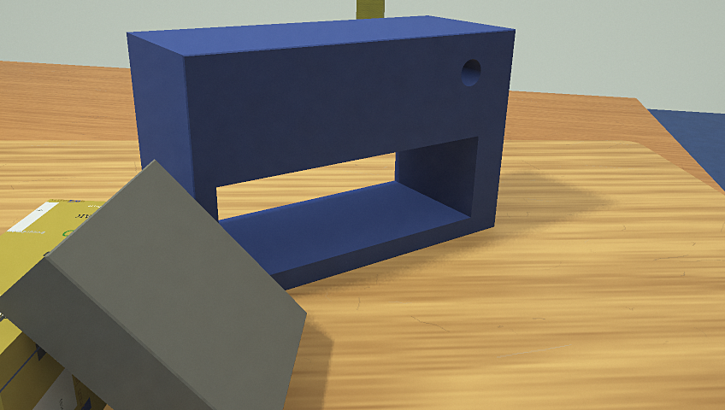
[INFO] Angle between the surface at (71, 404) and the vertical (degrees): 0
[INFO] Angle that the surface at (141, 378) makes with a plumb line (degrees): 0
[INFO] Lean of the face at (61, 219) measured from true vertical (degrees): 90
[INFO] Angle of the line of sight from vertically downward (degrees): 68
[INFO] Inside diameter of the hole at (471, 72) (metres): 0.013
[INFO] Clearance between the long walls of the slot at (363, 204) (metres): 0.045
